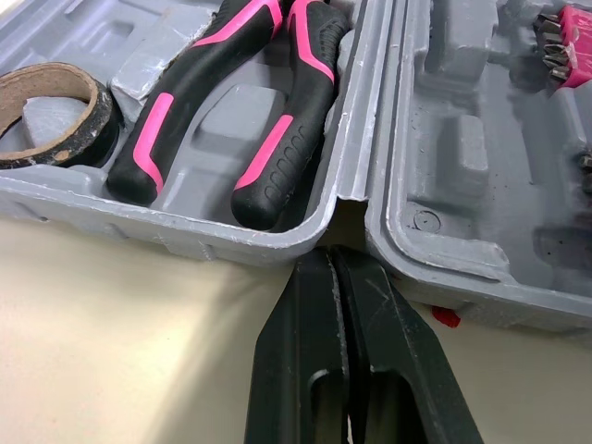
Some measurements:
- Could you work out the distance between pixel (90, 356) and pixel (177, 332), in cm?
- about 2.1cm
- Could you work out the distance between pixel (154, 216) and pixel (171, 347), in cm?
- about 3.2cm
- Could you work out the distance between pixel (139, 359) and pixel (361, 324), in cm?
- about 5.7cm
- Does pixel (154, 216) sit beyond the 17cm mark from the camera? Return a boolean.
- false
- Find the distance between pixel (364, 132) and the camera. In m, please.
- about 0.100m
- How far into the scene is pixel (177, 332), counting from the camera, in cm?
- about 9.0cm
